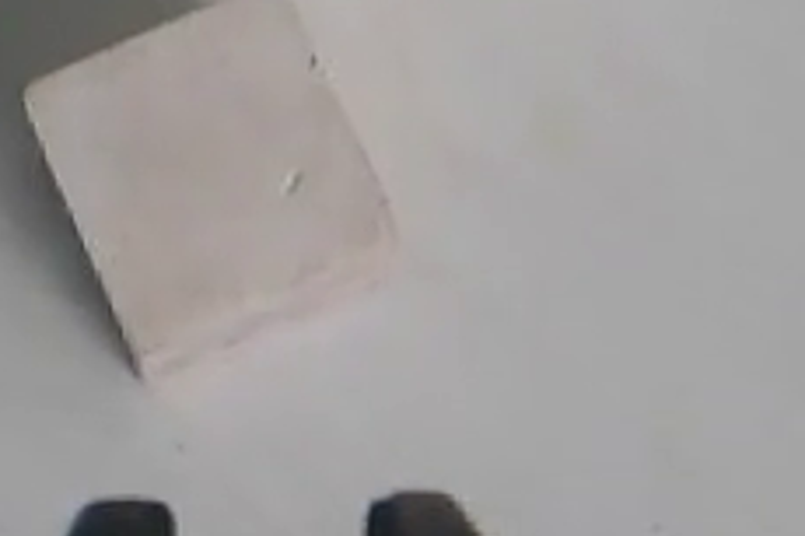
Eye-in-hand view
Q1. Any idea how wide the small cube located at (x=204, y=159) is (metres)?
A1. 0.037

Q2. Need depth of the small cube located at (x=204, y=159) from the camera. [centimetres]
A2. 22.5

